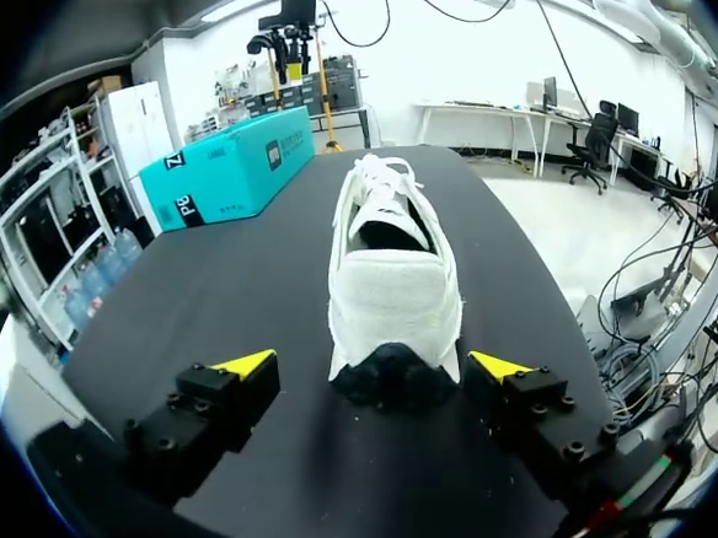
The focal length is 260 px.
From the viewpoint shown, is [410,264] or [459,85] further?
[459,85]

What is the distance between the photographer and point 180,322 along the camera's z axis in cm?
24.5

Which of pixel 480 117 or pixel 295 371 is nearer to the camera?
pixel 295 371

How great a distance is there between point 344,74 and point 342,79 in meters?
0.062

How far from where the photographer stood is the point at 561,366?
0.488ft

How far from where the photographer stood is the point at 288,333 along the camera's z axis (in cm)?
22.1

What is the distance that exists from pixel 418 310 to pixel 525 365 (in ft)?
0.414

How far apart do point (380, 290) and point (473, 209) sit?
11.94 inches

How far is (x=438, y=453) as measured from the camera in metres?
0.126

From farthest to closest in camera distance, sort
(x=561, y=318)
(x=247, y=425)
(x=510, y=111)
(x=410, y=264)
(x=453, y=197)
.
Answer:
(x=510, y=111) > (x=453, y=197) > (x=561, y=318) > (x=410, y=264) > (x=247, y=425)

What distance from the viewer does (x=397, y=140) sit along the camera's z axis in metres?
2.868

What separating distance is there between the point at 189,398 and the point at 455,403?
6.22 inches

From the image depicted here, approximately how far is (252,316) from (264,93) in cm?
290.1

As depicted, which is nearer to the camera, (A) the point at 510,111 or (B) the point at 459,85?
(A) the point at 510,111

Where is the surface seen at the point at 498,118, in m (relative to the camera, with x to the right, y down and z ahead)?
(1.708, -1.864, 2.462)

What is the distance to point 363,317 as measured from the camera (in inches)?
4.48

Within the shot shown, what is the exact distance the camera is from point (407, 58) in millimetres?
2138

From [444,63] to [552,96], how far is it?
50.70 inches

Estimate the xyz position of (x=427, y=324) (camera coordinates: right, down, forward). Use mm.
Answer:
(31, 26, 114)

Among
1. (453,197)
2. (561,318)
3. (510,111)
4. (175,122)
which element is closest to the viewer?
(561,318)

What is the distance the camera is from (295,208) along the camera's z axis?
42.6 centimetres

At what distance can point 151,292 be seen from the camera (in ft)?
0.978

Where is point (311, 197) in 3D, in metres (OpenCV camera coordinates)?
(-0.086, -0.130, 0.453)
